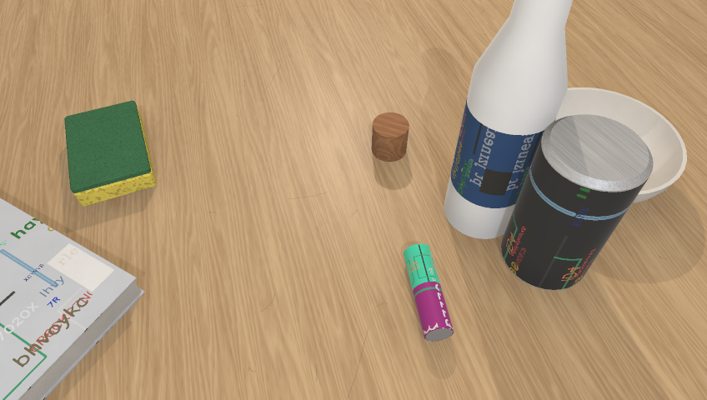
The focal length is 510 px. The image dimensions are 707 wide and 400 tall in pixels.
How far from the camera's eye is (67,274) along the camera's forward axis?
0.373 m

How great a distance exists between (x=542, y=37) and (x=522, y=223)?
0.422 ft

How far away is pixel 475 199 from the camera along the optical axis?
0.386 meters

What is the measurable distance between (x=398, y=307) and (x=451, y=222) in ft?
0.299

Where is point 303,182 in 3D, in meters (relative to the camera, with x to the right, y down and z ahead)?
(-0.045, -0.016, 0.458)

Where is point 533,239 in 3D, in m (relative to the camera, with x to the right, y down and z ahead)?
(0.124, 0.027, 0.354)

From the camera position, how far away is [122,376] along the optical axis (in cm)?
34.6

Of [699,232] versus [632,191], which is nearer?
[632,191]

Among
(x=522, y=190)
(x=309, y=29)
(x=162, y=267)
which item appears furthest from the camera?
(x=309, y=29)

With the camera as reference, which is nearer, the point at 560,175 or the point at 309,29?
the point at 560,175

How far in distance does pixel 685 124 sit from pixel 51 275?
0.577 meters

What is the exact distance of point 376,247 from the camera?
41.3 cm

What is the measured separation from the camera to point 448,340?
363 mm

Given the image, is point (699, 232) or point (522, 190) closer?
point (522, 190)

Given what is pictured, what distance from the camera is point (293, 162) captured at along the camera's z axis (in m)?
0.473

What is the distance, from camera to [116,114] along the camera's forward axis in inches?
18.86

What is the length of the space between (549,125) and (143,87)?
16.24 inches

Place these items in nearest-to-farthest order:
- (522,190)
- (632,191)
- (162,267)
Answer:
(632,191) < (522,190) < (162,267)

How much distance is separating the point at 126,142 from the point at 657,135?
18.47 inches

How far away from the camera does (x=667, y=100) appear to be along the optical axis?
0.530m

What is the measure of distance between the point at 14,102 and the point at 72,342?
31.5 centimetres

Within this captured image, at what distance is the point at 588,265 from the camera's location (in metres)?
0.366

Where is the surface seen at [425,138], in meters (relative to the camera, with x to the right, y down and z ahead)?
(0.069, -0.059, 0.494)
